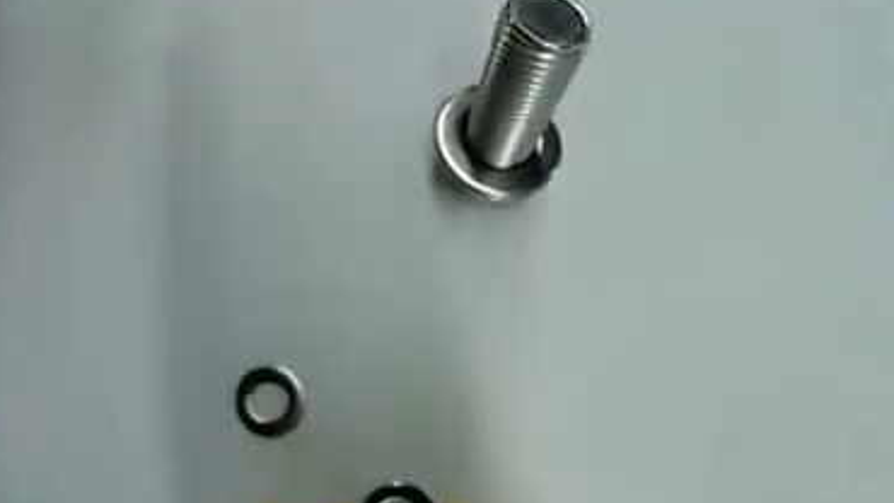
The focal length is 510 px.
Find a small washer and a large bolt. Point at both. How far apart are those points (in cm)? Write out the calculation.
Small washer: pixel (271, 402), depth ≈ 13.4 cm
Large bolt: pixel (513, 81), depth ≈ 9.9 cm
Offset in the image plane ≈ 9.3 cm
Depth offset = 13.4 - 9.9 = 3.5 cm
Distance = √(offset in the image plane² + depth offset²) = √(9.3² + 3.5²) = 9.9 cm
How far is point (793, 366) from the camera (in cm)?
13.2
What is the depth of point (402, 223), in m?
0.145
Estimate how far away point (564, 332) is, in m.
0.137
